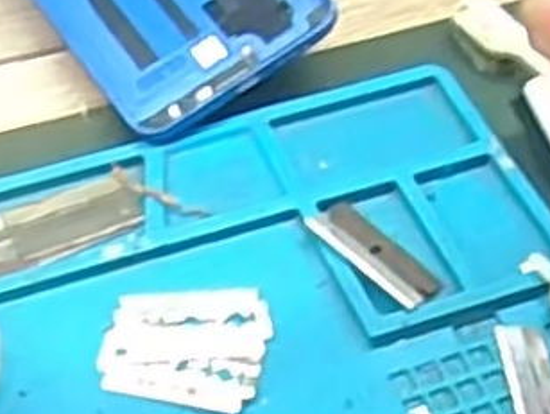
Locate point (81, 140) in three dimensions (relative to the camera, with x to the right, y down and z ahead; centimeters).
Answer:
(-6.1, -2.1, 36.3)

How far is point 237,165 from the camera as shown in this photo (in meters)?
0.358

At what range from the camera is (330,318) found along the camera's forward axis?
1.082 ft

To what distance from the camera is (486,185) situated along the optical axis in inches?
14.38

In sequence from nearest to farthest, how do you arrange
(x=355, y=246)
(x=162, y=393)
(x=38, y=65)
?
1. (x=162, y=393)
2. (x=355, y=246)
3. (x=38, y=65)

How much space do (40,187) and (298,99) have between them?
89 millimetres

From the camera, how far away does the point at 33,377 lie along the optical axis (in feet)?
1.017

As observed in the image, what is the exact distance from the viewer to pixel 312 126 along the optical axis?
37.4 centimetres

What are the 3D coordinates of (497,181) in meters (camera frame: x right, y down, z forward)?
(0.067, -0.008, 0.365)

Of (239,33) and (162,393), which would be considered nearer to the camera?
(162,393)

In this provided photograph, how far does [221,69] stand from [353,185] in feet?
0.186

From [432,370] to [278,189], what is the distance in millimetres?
71

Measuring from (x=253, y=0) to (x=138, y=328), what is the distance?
12.1cm

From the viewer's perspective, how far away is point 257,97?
1.227 ft

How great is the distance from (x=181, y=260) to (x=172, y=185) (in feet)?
0.087

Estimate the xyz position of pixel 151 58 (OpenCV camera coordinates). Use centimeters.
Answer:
(-4.0, -4.8, 37.5)

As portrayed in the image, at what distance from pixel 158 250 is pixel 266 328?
0.040 m

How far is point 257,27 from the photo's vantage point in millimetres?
375

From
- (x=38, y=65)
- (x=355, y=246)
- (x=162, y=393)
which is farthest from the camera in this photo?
(x=38, y=65)

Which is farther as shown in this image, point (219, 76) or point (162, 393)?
point (219, 76)

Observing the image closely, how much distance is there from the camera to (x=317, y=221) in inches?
13.65

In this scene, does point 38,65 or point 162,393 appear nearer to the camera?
point 162,393

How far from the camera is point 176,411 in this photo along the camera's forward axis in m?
0.309
